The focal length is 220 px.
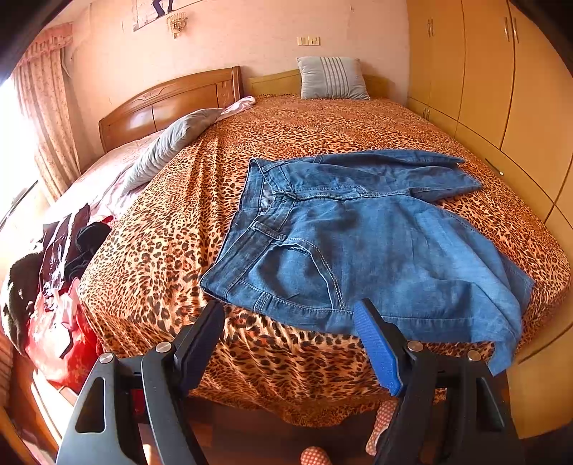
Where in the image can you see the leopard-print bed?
[322, 129]

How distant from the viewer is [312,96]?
4.671 ft

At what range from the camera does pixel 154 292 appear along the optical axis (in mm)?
253

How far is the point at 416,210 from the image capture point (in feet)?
1.012

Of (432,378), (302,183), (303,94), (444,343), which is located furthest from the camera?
(303,94)

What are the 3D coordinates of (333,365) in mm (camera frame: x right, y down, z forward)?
(52, 139, 221)

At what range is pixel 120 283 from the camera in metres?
0.264

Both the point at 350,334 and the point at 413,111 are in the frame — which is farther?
the point at 413,111

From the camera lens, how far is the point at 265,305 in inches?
8.71

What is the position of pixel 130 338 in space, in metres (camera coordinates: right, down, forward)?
(-0.242, 0.145, 0.249)

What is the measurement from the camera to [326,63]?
4.437 ft

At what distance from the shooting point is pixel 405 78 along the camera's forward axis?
4.648ft

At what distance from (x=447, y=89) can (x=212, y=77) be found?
1904 mm

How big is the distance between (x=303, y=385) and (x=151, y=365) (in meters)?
0.240

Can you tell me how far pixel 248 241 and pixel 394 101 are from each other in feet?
7.056

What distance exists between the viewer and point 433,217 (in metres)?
0.287

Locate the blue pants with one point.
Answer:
(376,246)

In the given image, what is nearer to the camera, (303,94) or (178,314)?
(178,314)

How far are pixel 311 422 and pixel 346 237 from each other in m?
0.596
